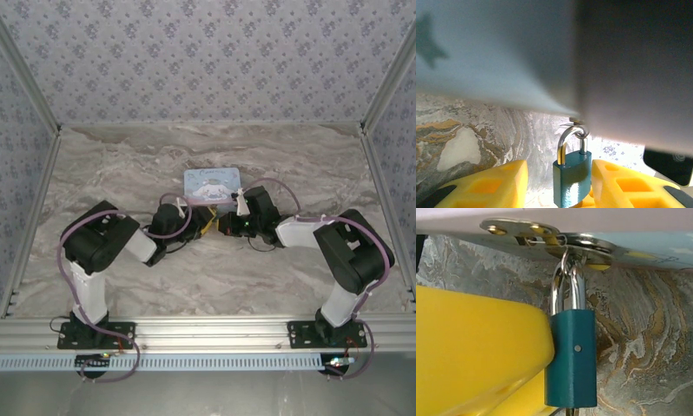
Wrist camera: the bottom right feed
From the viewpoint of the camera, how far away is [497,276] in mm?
193

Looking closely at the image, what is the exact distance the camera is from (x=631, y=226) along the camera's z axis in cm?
7.0

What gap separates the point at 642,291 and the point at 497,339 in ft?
0.220

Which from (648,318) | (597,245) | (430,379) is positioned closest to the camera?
(430,379)

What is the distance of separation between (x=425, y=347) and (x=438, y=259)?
19.7cm

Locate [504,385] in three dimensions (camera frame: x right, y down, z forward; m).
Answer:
(-0.011, 0.017, 0.075)

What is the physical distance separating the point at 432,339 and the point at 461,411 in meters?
0.017

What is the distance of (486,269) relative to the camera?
202 millimetres

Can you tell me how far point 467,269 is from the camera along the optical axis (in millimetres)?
218

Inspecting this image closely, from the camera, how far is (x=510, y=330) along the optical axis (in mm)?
78

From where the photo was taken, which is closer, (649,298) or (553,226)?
(553,226)

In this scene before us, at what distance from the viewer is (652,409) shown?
4.47 inches

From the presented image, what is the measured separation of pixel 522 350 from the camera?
7.7cm

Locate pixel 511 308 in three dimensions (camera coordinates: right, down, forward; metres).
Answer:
(-0.011, -0.001, 0.080)

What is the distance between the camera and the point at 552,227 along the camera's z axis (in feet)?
0.274

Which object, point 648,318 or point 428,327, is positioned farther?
point 648,318

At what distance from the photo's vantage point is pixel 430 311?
0.236 ft

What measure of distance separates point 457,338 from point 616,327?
0.073 m

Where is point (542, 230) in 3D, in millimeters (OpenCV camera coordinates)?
(-3, -22, 88)

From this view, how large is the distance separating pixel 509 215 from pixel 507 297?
107 millimetres

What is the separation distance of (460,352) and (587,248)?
0.158 feet

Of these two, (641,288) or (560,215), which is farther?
(641,288)

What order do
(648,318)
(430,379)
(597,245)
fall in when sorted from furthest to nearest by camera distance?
(648,318) → (597,245) → (430,379)
